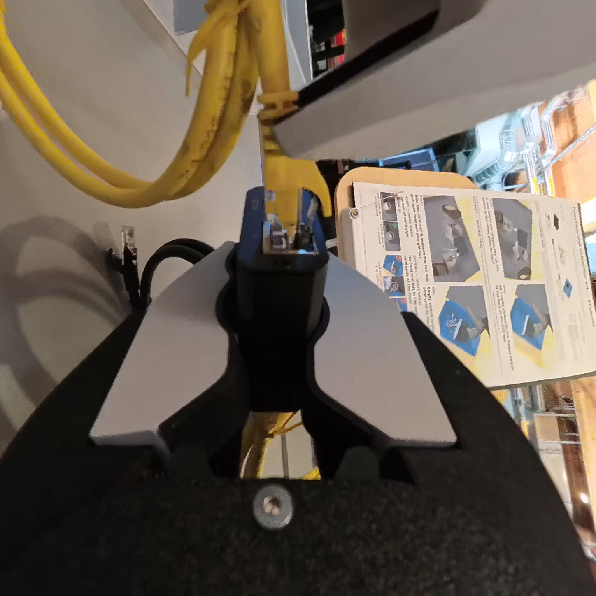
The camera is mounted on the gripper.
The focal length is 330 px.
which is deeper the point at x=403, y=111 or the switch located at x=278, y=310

the switch located at x=278, y=310

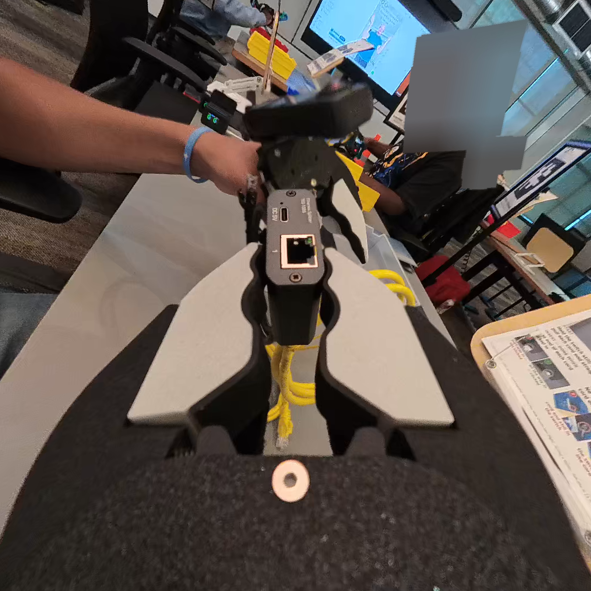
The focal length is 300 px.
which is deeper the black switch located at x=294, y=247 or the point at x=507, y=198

the point at x=507, y=198

